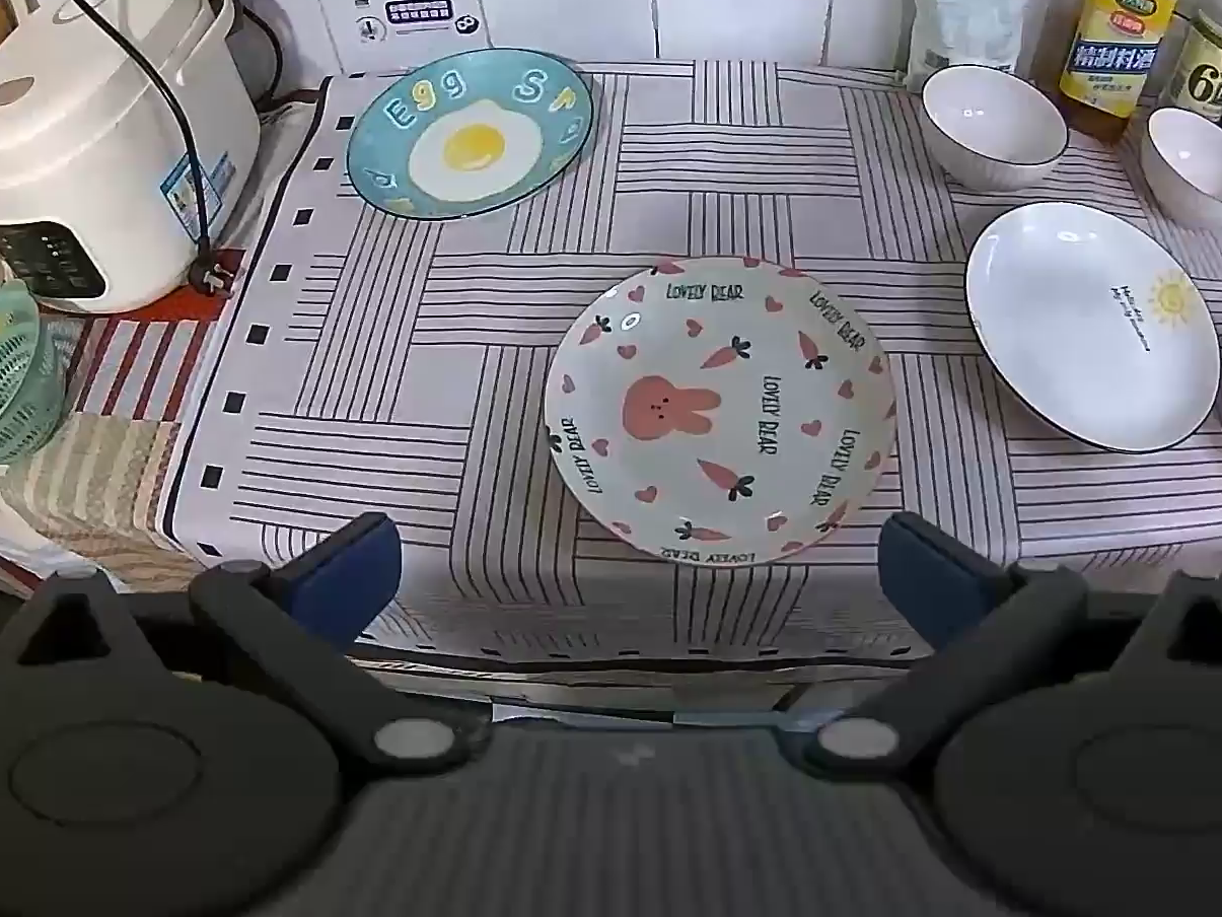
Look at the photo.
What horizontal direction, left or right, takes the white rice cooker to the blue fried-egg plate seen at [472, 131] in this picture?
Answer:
right
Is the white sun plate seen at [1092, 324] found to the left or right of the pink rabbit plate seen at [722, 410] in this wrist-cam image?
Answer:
right
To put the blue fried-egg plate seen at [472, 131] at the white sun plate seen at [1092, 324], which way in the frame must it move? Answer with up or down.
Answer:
down
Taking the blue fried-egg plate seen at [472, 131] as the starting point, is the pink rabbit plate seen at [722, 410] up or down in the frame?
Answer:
down
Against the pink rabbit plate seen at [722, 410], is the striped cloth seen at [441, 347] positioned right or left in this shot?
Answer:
left
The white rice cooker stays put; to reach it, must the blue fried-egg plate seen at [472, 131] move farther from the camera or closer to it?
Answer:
closer
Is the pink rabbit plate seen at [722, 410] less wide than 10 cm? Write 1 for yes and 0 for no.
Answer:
0
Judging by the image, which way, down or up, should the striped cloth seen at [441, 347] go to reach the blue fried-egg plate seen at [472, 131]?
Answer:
up
